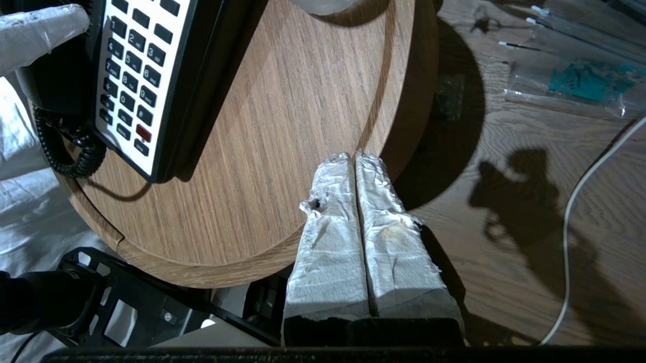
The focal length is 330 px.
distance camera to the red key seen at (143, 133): 24.5 cm
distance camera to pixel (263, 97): 24.4 cm
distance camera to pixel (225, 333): 42.2 cm
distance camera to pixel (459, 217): 77.0 cm
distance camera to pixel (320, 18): 21.6 cm
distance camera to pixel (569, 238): 67.9 cm
